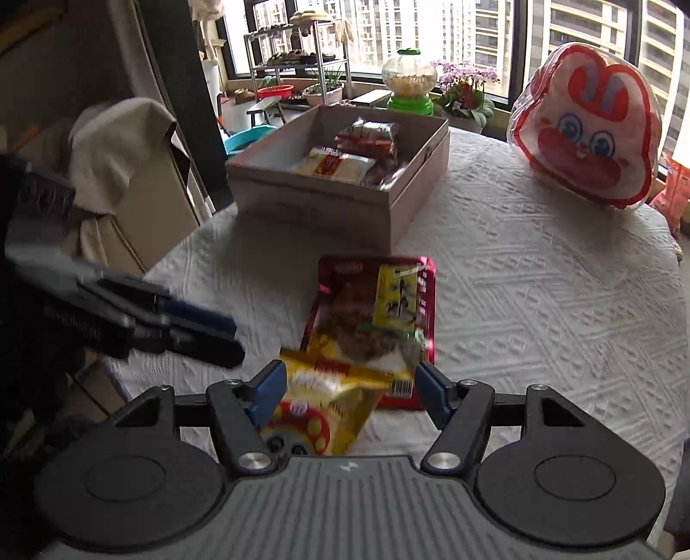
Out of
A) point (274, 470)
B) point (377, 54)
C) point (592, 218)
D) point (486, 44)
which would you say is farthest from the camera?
point (377, 54)

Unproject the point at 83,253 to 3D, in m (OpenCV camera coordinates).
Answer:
(-0.681, -0.098, 0.613)

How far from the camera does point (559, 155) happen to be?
0.323 m

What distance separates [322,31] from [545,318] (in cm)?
259.0

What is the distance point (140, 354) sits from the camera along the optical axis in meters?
0.241

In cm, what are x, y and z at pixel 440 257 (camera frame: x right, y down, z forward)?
(8.3, -3.0, 28.5)

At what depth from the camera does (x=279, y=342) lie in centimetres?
24.2

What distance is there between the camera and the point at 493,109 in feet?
5.256

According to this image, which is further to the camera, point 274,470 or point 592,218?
point 592,218

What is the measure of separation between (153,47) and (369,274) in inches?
49.11

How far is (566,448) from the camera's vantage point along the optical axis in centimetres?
5.2

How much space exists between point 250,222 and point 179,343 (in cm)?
23.1

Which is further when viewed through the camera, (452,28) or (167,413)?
(452,28)

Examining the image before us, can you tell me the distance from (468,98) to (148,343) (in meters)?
1.934

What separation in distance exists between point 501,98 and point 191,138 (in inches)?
70.25

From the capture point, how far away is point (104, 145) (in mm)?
560

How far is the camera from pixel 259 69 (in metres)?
2.298

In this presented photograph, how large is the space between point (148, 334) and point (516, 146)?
464 mm

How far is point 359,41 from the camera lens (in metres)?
1.979

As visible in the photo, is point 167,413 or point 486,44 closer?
point 167,413

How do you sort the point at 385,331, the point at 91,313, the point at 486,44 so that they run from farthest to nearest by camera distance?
the point at 486,44 → the point at 385,331 → the point at 91,313

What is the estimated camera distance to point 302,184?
283 millimetres

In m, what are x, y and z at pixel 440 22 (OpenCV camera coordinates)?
(0.613, -1.807, 1.528)
